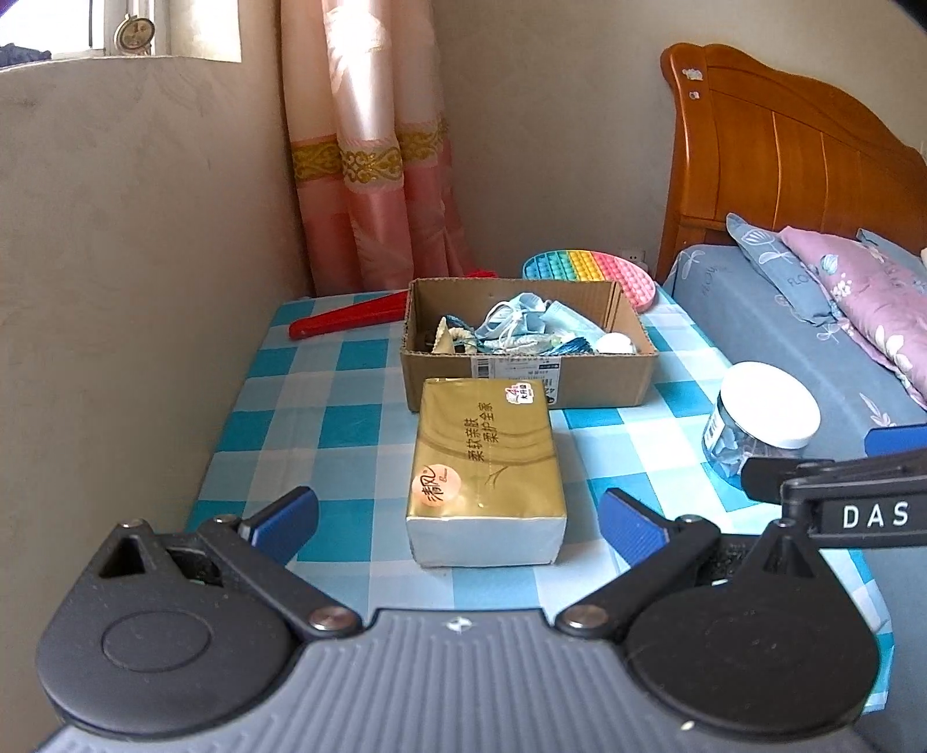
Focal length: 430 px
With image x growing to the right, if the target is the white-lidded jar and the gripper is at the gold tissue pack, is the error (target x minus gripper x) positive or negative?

positive

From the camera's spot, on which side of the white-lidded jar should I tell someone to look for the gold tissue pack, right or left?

left

